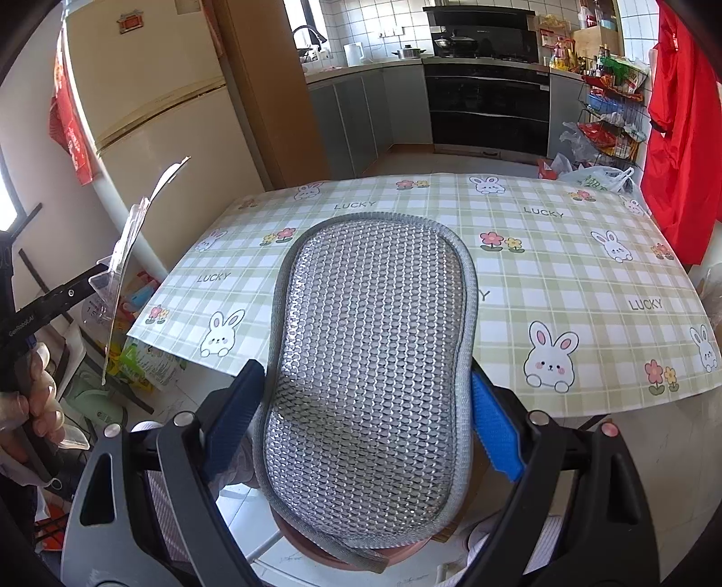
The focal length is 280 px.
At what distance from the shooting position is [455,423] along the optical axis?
9.0 centimetres

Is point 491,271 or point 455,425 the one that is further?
point 491,271

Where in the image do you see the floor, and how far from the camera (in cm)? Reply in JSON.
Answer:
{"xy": [192, 384], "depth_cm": 92.3}

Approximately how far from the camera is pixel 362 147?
161.1 centimetres

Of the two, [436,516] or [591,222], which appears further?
[591,222]

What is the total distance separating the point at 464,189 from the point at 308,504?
63.2 cm

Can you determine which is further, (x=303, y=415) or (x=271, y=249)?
(x=271, y=249)

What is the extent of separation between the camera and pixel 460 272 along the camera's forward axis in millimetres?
118

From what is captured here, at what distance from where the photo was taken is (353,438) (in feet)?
0.307

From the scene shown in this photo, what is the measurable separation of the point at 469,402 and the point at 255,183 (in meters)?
0.999

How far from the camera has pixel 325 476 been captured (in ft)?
0.287

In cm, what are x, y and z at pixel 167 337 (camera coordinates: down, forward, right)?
(9.3, 42.8, -36.9)

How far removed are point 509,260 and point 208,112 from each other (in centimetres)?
89.5

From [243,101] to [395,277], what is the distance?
3.197ft

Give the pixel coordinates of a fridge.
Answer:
(149, 118)

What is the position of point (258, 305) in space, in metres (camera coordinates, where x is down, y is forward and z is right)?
(0.027, 0.435, -0.170)

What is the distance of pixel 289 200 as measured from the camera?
69.6cm

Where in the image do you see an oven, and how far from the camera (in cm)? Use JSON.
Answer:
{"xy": [488, 109], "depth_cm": 153.0}

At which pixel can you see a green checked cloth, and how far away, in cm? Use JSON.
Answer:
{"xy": [564, 271], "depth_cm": 35.6}

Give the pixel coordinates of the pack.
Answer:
(121, 252)

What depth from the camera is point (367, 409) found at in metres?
0.098

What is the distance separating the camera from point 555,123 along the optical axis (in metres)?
1.312
